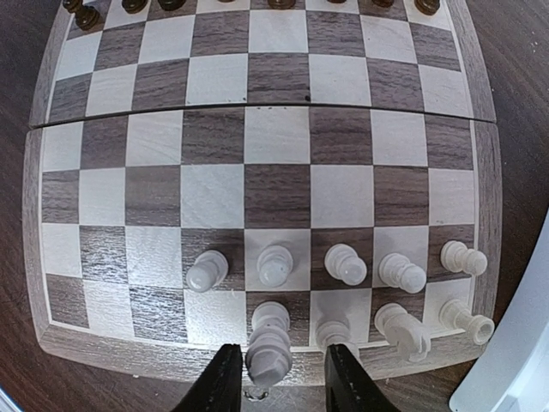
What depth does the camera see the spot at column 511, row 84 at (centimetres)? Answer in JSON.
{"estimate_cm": 16.2}
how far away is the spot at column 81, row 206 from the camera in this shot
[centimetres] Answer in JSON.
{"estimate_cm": 13.2}
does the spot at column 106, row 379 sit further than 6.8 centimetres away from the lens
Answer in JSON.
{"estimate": true}
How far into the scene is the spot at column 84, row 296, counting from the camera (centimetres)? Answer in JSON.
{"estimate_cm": 13.1}
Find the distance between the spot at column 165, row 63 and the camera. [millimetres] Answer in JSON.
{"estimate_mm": 134}
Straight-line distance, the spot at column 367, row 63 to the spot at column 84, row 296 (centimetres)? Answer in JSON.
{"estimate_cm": 19.8}
